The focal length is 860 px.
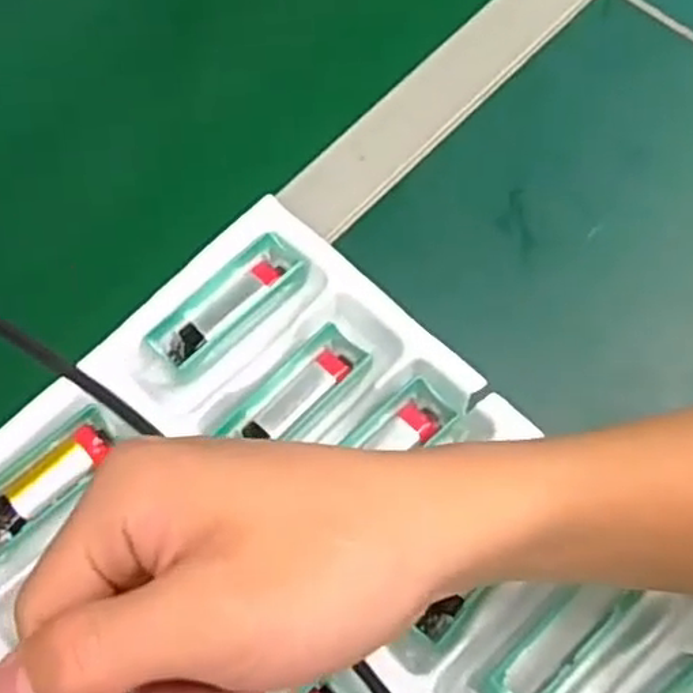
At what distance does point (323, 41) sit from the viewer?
1048mm

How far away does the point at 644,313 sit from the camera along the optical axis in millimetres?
424

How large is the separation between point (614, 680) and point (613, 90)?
29.7 centimetres

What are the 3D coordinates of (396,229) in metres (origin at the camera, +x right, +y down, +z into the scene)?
(0.025, -0.061, 0.442)

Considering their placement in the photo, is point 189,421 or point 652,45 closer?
point 189,421

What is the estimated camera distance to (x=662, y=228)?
437 mm

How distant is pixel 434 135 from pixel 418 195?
1.46 inches

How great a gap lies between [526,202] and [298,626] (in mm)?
307

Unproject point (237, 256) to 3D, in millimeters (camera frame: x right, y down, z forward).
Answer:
(-53, -44, 411)

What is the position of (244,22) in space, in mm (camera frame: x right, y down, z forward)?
(-124, -393, 1034)

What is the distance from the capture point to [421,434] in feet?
1.244

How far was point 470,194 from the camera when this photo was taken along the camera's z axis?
44.7 centimetres

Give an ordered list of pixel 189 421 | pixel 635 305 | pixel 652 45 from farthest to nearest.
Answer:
pixel 652 45, pixel 635 305, pixel 189 421

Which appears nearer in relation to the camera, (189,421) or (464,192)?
(189,421)

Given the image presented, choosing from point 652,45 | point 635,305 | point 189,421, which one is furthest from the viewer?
point 652,45

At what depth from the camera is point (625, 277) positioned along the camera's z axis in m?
0.431

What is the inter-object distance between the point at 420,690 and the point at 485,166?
0.851 ft

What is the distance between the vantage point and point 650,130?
45.7cm

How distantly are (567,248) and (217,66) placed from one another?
727 mm

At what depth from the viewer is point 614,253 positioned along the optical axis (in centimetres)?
43.4

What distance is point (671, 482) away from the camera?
0.846ft
